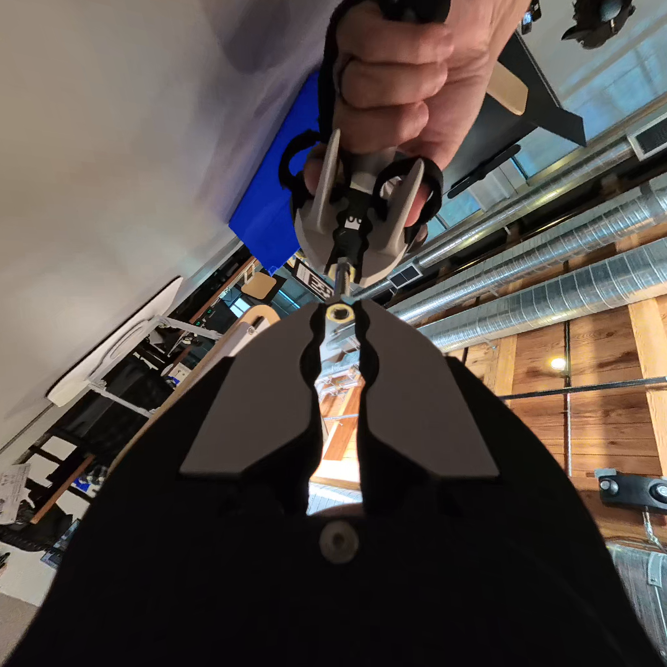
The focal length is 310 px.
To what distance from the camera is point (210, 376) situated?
88 millimetres

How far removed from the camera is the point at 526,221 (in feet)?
14.480

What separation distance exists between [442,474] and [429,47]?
19.3 cm

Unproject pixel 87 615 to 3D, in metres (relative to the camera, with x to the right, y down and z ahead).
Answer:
(-0.033, 0.038, 0.044)

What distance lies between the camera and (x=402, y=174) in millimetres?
171

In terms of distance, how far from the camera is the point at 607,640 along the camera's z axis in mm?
41

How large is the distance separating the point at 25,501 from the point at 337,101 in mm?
4677

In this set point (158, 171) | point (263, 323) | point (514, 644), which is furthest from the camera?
point (263, 323)

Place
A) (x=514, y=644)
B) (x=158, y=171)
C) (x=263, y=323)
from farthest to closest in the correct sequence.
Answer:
(x=263, y=323)
(x=158, y=171)
(x=514, y=644)

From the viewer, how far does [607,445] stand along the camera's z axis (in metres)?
2.266

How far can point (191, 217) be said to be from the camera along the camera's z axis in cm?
31.9

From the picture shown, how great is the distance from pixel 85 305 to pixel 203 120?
182 mm

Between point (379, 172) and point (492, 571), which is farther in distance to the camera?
point (379, 172)

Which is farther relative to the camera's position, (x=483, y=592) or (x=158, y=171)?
(x=158, y=171)

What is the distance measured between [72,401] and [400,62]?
0.673 metres

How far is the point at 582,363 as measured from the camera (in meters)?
2.789

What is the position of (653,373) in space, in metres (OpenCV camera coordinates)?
(2.205, 0.270, 2.054)

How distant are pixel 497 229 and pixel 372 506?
5.234m

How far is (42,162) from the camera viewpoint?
121mm

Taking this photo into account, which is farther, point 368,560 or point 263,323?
point 263,323

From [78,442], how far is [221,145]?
1.897 meters

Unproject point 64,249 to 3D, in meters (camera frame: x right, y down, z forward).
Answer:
(-0.153, -0.048, 0.180)

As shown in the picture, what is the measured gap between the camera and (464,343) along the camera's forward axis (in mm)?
3662
